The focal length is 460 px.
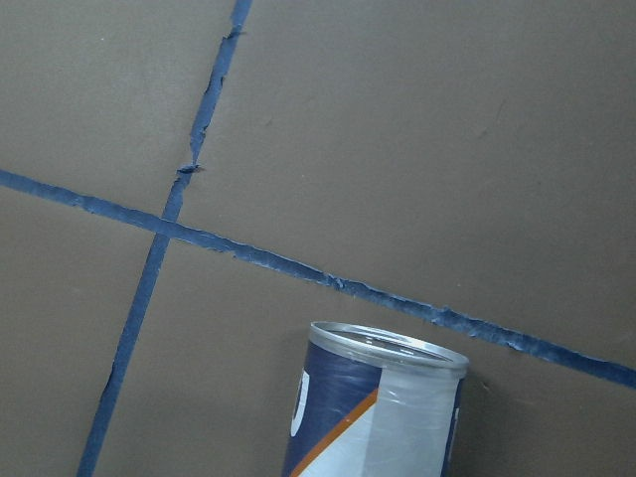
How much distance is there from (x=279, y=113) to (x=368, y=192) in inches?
2.87

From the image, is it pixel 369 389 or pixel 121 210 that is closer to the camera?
pixel 369 389

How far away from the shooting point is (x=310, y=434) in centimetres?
20.2

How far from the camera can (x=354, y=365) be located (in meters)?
0.194

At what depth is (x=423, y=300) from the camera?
259mm

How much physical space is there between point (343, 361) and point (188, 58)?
0.704ft

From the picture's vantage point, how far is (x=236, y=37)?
0.290 metres

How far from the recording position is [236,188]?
280 mm

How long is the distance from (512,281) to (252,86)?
19.1 cm

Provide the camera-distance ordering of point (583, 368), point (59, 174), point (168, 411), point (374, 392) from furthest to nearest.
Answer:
point (59, 174) > point (168, 411) > point (583, 368) > point (374, 392)

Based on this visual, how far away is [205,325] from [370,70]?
18.1 cm

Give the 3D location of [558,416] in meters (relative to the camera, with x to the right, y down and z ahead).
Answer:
(0.127, 0.093, 0.243)

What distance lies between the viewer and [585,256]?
0.819ft

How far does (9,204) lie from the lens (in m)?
0.300

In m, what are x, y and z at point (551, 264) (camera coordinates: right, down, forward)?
(0.127, 0.013, 0.252)

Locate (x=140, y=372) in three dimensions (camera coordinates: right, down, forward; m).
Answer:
(-0.107, 0.079, 0.277)

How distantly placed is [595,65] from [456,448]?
0.227 m

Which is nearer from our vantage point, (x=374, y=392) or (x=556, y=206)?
(x=374, y=392)

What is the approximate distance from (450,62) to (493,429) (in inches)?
8.19

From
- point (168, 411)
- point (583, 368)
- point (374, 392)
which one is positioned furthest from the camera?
point (168, 411)

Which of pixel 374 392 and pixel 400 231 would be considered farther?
pixel 400 231

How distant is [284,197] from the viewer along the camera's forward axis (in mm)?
276

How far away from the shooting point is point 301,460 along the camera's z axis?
20.2 cm
